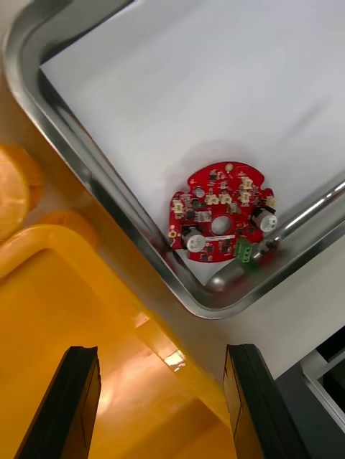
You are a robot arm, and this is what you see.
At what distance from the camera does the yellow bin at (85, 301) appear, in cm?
24.0
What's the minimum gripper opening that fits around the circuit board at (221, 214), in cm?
8.6
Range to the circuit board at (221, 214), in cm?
23.2
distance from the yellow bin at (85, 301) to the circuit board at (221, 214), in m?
0.136
